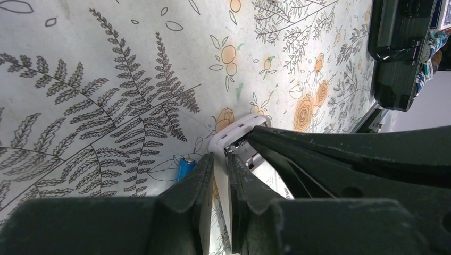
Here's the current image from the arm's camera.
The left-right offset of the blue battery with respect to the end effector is 2.1 cm left.
